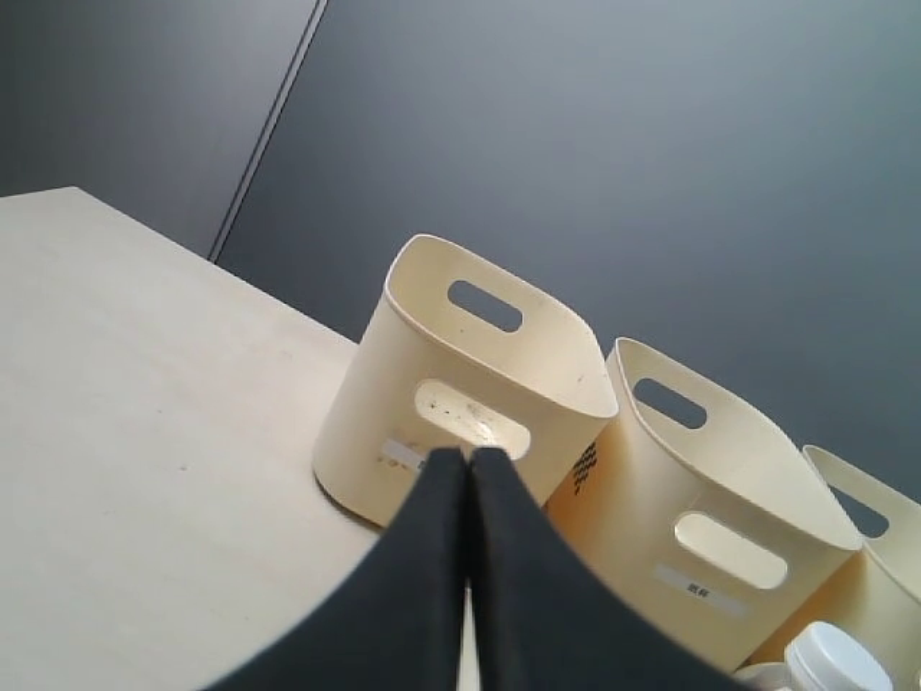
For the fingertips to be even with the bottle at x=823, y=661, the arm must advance 12.8 centimeters.
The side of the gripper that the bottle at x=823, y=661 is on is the right.
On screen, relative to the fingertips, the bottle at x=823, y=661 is lower.
